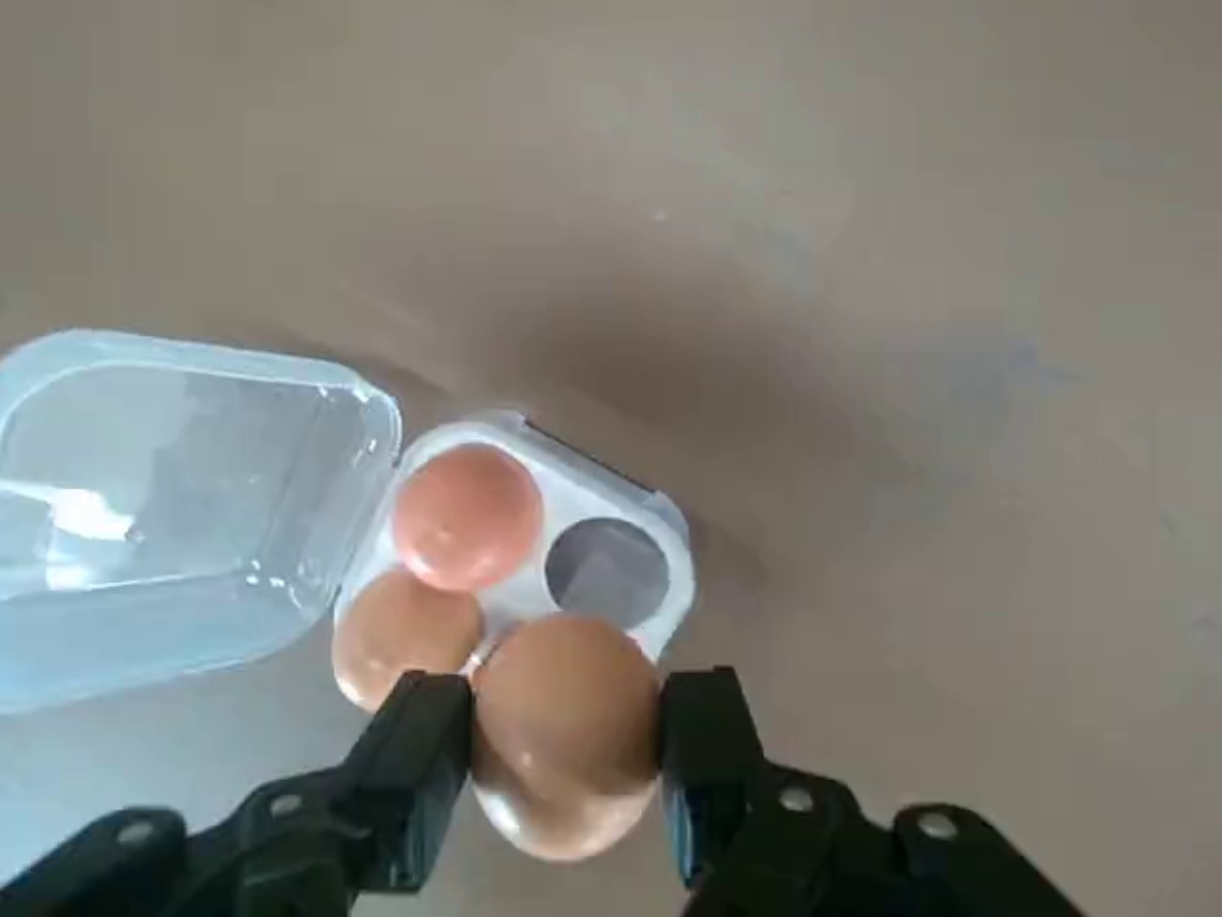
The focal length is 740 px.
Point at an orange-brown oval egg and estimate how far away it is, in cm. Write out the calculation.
Location: (468, 511)
Edge pixels: (413, 572), (521, 464)
Size in the image = √((521 − 413)² + (572 − 464)²) = 153 px
Actual size ≈ 4.5 cm
Depth = focal length × actual size ÷ size in the image = 740 × 4.5 ÷ 153 = 21.8 cm
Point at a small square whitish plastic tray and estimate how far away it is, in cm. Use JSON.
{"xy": [608, 558], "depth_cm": 26.8}
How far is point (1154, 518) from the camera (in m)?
0.245
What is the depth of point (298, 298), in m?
0.256
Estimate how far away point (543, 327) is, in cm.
24.9
